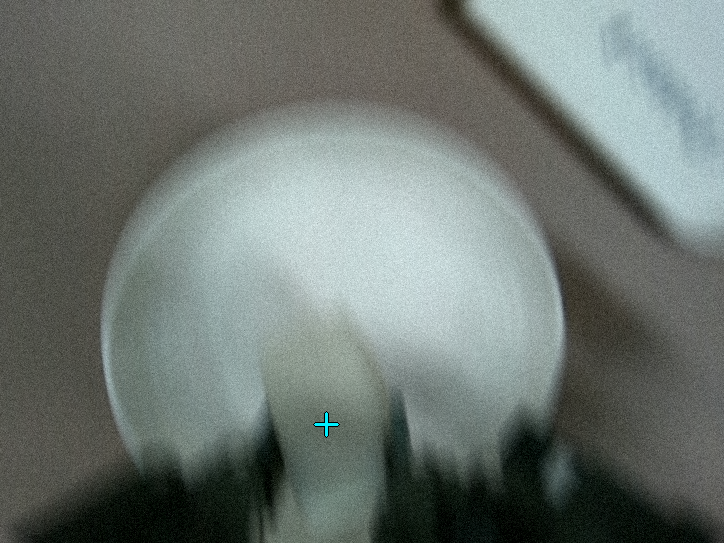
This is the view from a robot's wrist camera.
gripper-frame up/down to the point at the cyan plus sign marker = Up 21 mm.
